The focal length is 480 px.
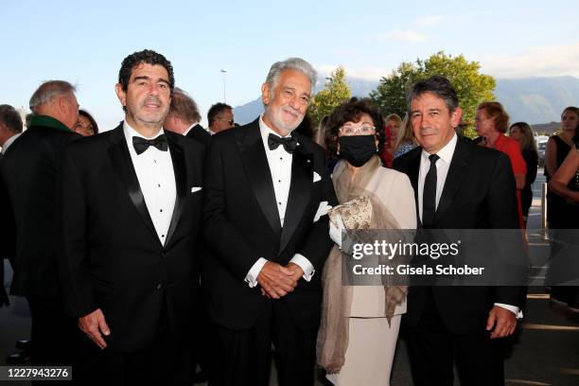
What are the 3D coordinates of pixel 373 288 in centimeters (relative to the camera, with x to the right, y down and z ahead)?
(50, 57, 286)

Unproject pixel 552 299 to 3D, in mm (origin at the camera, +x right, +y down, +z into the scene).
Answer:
(2060, 835, 3734)

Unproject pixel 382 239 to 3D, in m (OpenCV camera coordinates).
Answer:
(0.55, 0.28, 2.82)

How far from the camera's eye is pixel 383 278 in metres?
2.87

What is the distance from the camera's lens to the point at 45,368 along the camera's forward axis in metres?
3.81

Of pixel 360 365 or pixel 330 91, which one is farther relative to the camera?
pixel 330 91

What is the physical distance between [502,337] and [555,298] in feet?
4.91

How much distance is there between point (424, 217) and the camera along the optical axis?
9.73ft

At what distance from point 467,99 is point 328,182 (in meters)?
57.6

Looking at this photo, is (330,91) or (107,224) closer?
(107,224)

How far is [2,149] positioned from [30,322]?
7.48 ft

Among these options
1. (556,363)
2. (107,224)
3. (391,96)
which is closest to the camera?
(107,224)

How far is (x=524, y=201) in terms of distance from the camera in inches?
307

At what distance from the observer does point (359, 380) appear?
2.85 metres

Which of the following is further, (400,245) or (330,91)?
(330,91)

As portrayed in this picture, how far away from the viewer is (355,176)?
3014 millimetres

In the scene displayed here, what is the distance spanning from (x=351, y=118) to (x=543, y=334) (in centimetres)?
414

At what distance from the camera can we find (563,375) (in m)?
4.44

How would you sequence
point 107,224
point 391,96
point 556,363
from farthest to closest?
point 391,96
point 556,363
point 107,224

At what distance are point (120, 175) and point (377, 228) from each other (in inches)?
60.0

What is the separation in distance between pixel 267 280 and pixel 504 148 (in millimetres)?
4510

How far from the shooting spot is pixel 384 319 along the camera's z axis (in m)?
2.88

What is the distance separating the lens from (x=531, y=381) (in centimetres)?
430
